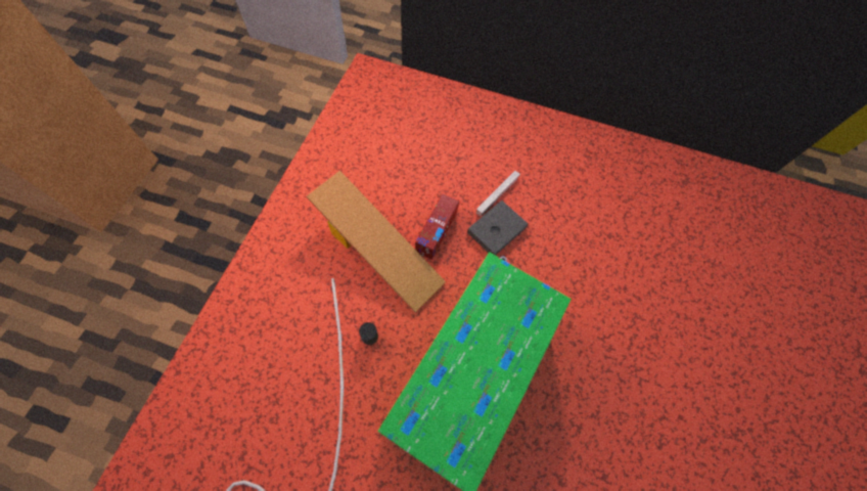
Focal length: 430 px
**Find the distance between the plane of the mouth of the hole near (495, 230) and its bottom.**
5 mm

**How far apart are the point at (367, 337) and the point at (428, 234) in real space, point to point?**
158 mm

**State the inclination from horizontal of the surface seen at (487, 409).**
0 deg

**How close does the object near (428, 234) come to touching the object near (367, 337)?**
122 mm

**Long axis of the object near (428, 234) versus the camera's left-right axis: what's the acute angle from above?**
64 deg

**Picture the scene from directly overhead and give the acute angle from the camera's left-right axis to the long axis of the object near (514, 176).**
49 deg

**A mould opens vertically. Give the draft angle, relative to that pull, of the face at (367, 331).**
89 deg

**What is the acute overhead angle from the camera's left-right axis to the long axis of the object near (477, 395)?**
58 deg

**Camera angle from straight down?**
26 deg

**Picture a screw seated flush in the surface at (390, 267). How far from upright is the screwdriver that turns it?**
15 deg

